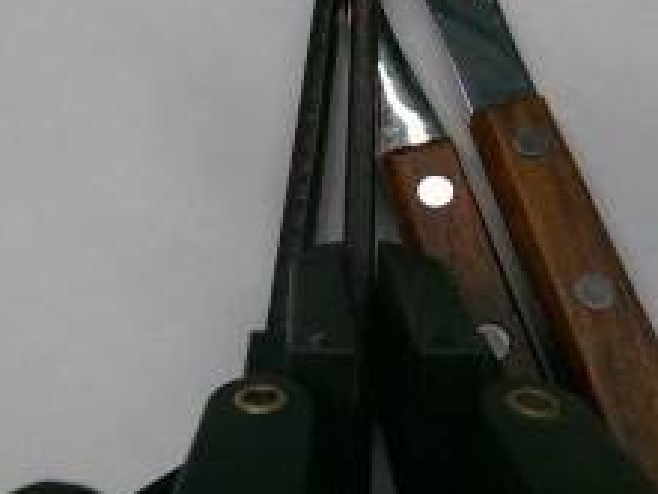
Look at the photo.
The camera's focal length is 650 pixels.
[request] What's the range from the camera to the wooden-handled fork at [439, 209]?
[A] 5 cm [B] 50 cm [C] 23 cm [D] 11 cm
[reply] [D] 11 cm
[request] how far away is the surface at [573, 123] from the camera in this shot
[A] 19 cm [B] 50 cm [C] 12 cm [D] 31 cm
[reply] [C] 12 cm
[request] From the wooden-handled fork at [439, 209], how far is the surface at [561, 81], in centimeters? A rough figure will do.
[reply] 4 cm.
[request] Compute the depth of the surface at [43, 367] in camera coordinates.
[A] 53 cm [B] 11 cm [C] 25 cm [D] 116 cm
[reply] [B] 11 cm
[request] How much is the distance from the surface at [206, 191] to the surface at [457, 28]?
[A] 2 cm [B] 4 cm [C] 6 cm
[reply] [C] 6 cm
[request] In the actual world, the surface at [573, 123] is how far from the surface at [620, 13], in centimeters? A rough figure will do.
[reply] 3 cm.
